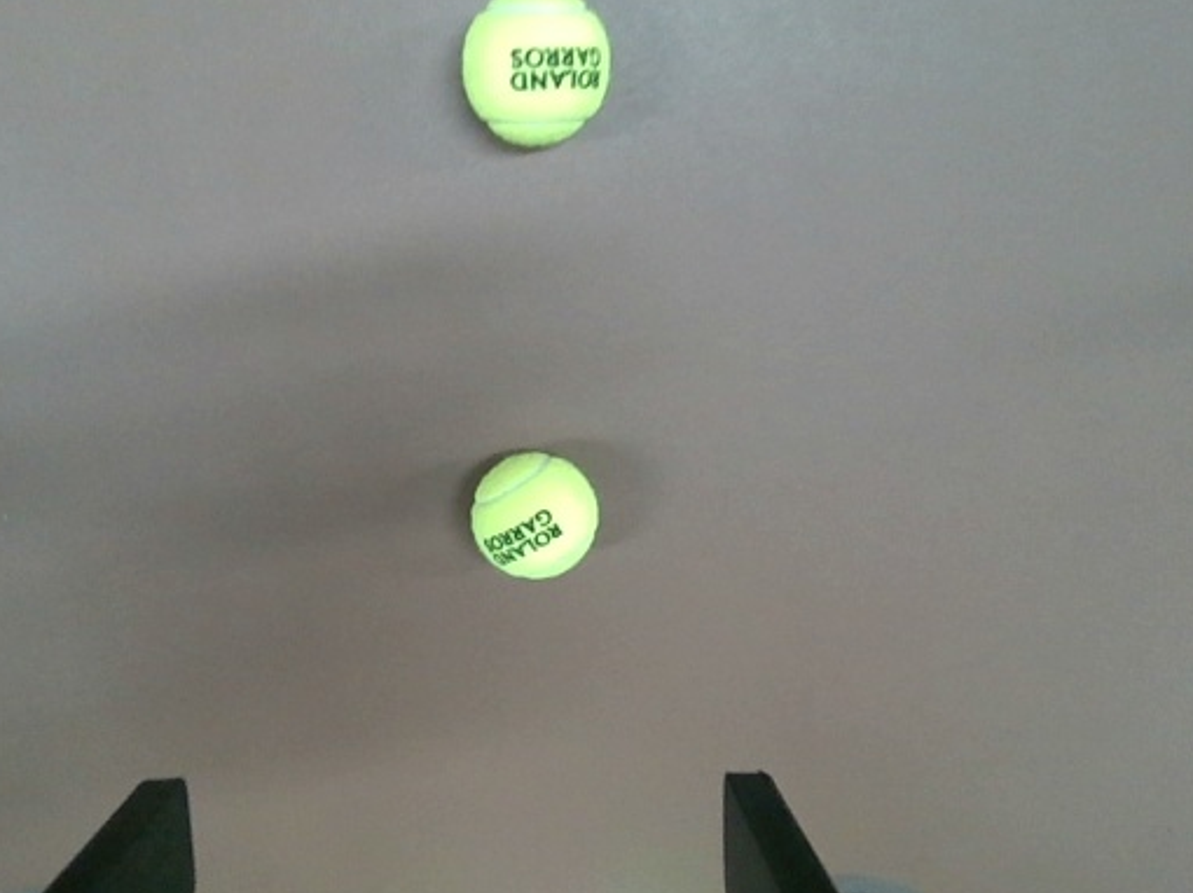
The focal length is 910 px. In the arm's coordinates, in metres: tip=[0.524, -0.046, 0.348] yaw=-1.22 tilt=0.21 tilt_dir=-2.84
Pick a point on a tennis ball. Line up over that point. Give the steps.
Tennis ball: at (536, 59)
Where the gripper would land: (496, 365)
Offset right in the image ≈ 0.021 m
Offset up in the image ≈ 0.148 m
Image right, in the arm's axes = (cos(yaw), sin(yaw)) = (cos(-1.22), sin(-1.22)) = (0.344, -0.939)
Image up, in the arm's axes = (-sin(yaw), cos(yaw)) = (0.939, 0.344)
Move = offset right × image right + offset up × image up = 0.021 × (0.344, -0.939) + 0.148 × (0.939, 0.344) = (0.146, 0.031) m
Goal = tip + move = (0.524, -0.046) + (0.146, 0.031) = (0.670, -0.015) m
Distance to move = √(0.146² + 0.031²) = 0.149 m
Lined up already (within 0.02 m)? 0.149 ≥ 0.02, so no
